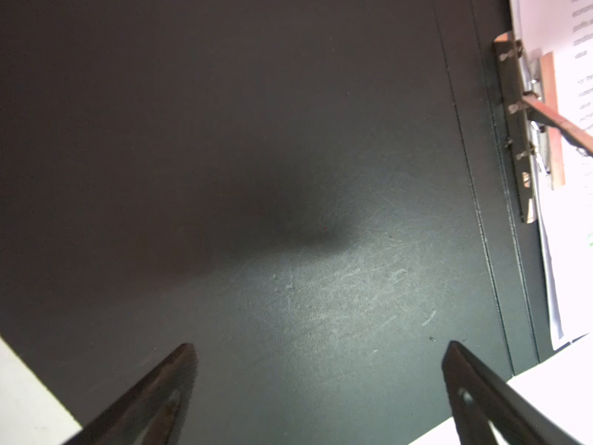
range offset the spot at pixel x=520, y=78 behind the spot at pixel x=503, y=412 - 5.8 cm
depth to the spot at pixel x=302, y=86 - 11.2 cm
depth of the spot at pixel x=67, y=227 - 11.4 cm
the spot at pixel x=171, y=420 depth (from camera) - 8.6 cm
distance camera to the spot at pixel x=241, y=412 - 14.6 cm
